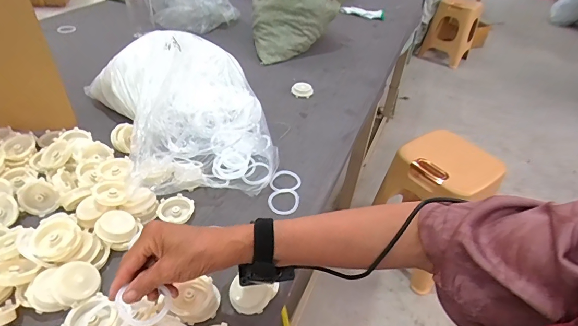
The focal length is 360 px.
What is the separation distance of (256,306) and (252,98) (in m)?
0.48

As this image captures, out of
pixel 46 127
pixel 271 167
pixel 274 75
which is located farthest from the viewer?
pixel 274 75

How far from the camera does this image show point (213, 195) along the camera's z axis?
25.33 inches

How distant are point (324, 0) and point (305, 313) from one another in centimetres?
103.4

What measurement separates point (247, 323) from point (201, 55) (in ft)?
2.06

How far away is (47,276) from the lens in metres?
0.46

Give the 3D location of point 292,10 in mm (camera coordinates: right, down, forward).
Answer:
(12, -485, 1135)

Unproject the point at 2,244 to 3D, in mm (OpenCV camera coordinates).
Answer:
(-392, 111, 487)

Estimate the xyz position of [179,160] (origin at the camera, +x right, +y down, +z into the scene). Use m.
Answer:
(-0.216, -0.005, 0.701)

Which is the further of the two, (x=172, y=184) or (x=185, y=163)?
(x=185, y=163)

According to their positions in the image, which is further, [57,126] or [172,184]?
[57,126]

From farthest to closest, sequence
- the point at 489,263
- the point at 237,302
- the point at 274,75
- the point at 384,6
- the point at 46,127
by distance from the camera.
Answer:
the point at 384,6
the point at 274,75
the point at 46,127
the point at 237,302
the point at 489,263

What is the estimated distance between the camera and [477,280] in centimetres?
32.9

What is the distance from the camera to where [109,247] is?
20.70 inches

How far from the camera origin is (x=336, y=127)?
87.6 centimetres

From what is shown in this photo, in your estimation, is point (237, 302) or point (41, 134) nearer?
point (237, 302)

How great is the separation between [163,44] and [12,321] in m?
0.56

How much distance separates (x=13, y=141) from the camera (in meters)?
0.67

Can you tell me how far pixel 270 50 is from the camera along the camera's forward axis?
3.739 feet

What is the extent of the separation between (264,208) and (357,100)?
0.54m

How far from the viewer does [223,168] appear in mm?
690

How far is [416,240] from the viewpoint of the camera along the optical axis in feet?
1.26

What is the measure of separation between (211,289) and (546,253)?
14.52 inches
